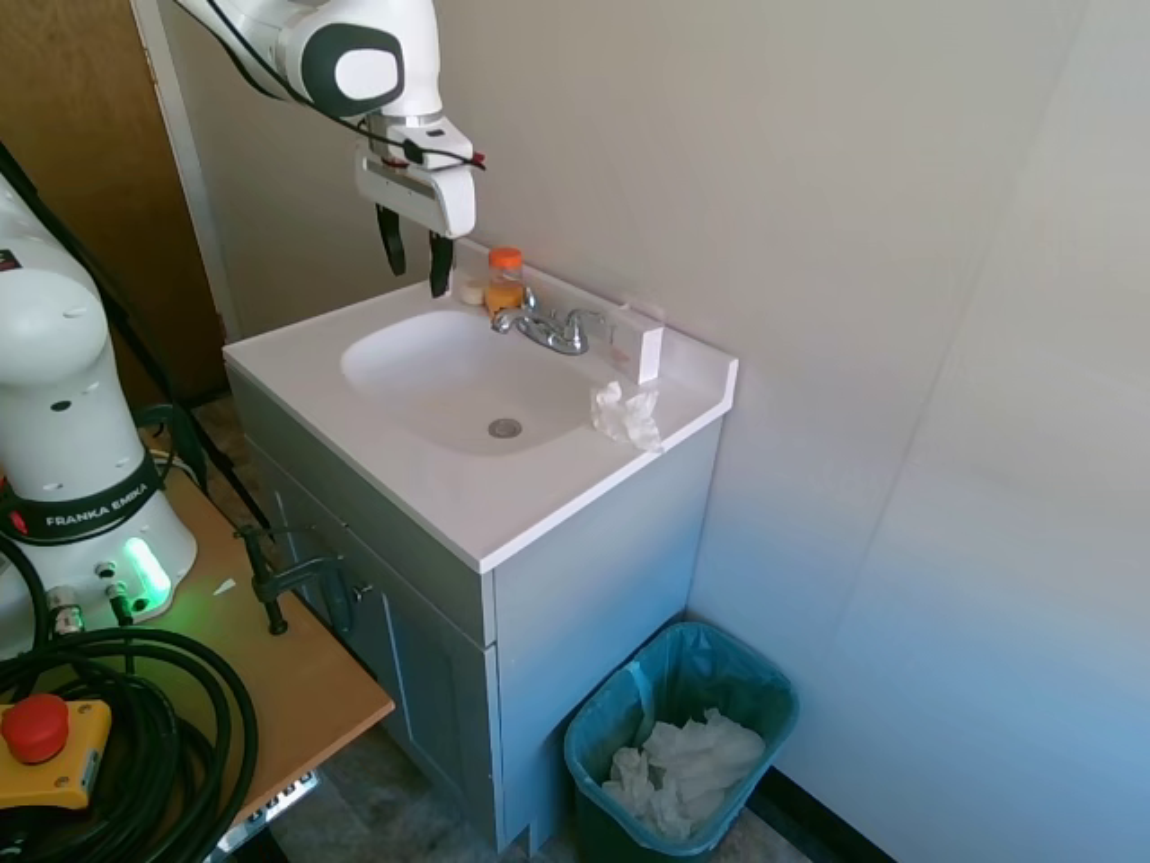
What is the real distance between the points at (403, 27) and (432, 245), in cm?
23.3
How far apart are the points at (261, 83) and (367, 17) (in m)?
0.143
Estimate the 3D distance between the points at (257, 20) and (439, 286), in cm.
33.3
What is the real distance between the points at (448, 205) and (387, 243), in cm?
17.4
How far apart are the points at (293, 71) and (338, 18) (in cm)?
6.6
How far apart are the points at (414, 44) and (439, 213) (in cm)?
17.1
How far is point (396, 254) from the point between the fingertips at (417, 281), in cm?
4.7
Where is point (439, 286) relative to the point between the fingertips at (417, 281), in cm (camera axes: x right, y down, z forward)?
3.5, 1.4, -3.5
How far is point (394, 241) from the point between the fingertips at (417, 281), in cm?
5.9
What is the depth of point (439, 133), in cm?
78.9
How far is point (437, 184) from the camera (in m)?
0.786
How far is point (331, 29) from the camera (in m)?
0.670
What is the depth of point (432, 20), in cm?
74.7
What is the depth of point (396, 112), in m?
0.773
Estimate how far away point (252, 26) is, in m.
0.714
